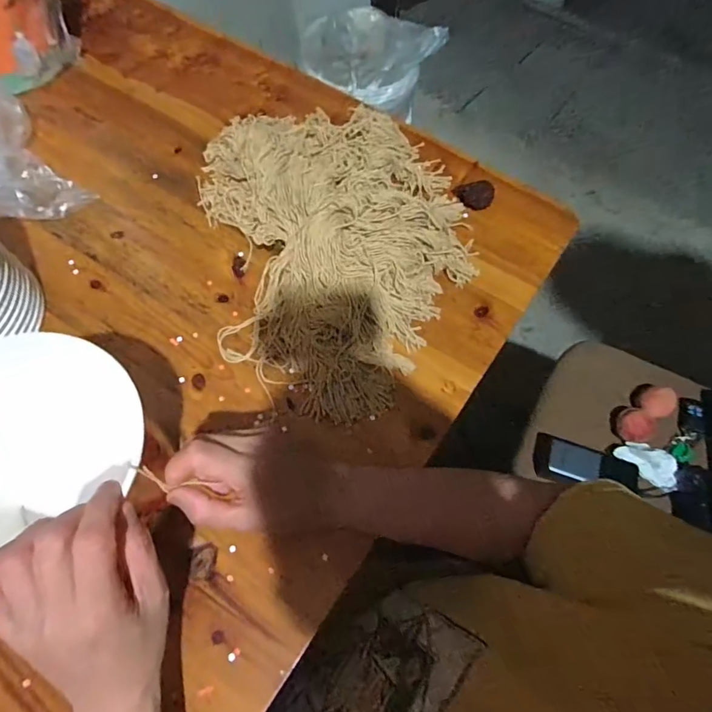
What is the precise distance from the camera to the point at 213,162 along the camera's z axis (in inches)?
21.89

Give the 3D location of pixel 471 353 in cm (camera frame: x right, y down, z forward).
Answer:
(11.7, -0.2, 46.5)

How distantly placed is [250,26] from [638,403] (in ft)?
3.673

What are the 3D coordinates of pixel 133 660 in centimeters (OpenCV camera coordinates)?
(-12.7, 17.3, 26.1)

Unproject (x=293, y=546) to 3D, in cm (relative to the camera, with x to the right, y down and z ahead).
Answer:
(-5.3, 16.1, 38.9)

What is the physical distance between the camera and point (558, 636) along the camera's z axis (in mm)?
246

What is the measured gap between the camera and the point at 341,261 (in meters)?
0.449

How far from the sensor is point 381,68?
43.67 inches

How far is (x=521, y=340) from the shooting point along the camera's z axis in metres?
1.268

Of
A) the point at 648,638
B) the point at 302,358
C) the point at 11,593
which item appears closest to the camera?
the point at 648,638

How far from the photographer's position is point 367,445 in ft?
1.402

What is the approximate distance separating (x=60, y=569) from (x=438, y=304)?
386 mm

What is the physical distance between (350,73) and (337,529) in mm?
1094

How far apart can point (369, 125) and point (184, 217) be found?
0.790ft

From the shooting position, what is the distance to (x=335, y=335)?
1.455 feet

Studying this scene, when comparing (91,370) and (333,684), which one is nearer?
(91,370)

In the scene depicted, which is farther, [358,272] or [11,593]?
[358,272]

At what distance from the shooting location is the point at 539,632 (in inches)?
10.11

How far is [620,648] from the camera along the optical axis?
0.712 ft

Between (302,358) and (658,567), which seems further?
(302,358)

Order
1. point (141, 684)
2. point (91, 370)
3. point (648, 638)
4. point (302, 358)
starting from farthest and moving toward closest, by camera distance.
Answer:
1. point (302, 358)
2. point (91, 370)
3. point (141, 684)
4. point (648, 638)

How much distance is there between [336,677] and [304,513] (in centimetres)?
13.7

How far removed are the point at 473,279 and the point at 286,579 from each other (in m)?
0.345
